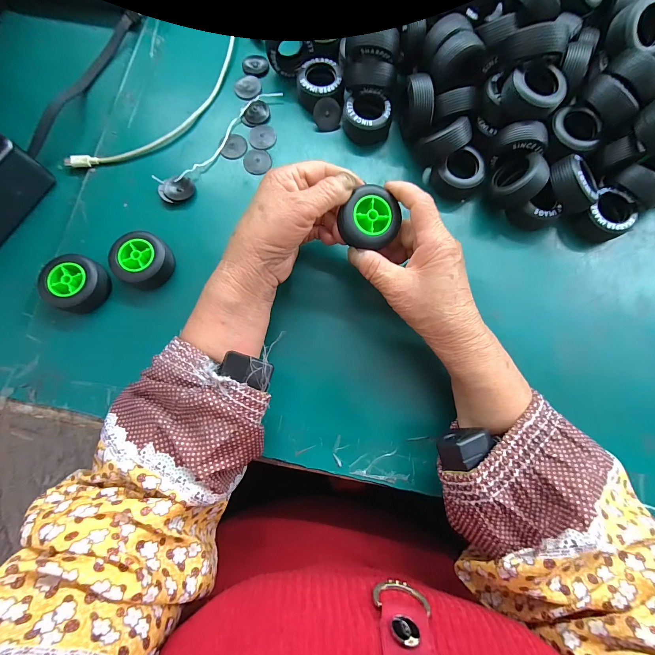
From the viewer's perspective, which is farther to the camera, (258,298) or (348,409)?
(348,409)

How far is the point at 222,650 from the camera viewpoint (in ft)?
0.460

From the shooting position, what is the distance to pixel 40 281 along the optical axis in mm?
260

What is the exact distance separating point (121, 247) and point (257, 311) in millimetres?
144

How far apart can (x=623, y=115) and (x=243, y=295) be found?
35.2cm

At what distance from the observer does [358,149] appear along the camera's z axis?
12.74 inches

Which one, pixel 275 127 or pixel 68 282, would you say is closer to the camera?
pixel 68 282

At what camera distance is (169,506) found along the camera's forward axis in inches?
6.92

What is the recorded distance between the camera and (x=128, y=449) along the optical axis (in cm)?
19.2

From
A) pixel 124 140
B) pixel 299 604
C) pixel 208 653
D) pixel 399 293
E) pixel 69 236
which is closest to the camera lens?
pixel 208 653

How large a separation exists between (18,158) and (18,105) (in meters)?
0.129

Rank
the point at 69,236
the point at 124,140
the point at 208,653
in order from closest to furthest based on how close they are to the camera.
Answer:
the point at 208,653, the point at 69,236, the point at 124,140

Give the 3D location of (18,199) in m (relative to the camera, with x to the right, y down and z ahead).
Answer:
(-0.286, -0.119, 0.285)

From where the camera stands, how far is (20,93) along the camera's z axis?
33.8 centimetres

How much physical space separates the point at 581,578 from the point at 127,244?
1.328ft

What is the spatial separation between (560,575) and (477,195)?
0.311m

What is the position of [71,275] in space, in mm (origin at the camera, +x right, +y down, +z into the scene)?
(-221, -45, 265)

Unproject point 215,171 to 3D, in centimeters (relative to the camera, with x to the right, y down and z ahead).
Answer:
(-11.4, -15.8, 31.2)

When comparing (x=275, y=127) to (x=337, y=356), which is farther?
(x=275, y=127)

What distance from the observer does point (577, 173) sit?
262mm

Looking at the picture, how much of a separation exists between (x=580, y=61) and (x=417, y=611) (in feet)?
1.420

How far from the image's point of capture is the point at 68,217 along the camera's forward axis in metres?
0.296

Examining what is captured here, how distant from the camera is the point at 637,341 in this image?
0.943 feet
